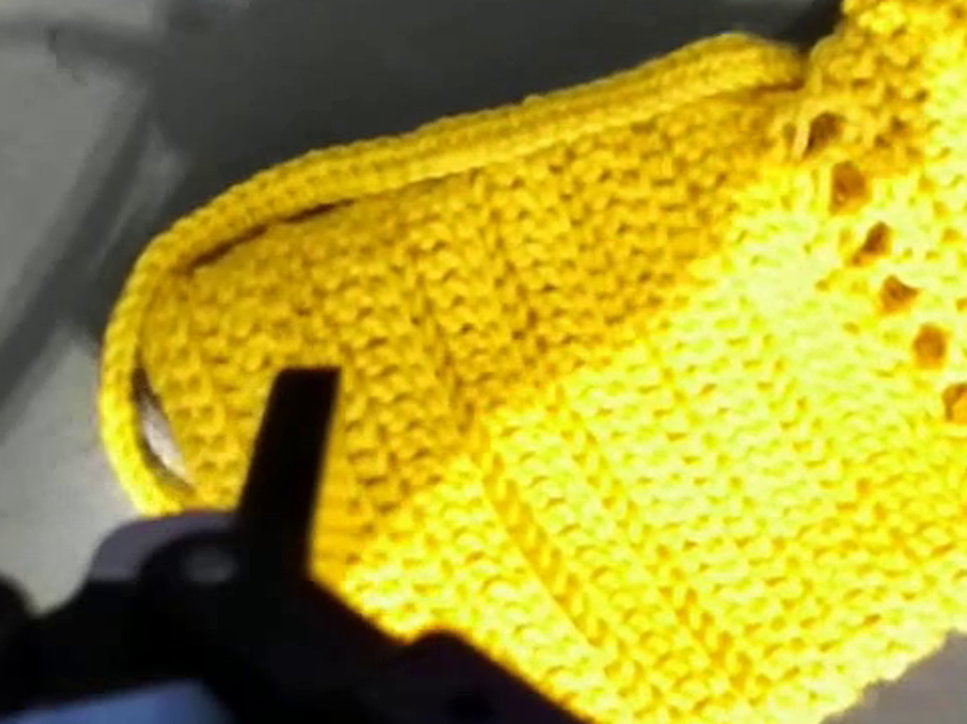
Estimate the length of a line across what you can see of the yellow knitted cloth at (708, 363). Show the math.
Actual size ≈ 16.3 cm
Edges: (601, 82), (840, 708)
Apparent size = √((840 − 601)² + (708 − 82)²) = 670 px
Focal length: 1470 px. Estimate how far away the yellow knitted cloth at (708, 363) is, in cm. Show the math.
Depth = focal length × actual size / apparent size = 1470 × 16.3 / 670 = 35.8 cm
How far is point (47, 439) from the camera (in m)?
0.36
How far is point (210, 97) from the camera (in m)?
0.36
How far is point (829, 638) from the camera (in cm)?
36.0
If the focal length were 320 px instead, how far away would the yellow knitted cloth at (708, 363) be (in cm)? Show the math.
Depth = focal length × actual size / apparent size = 320 × 16.3 / 670 = 7.8 cm
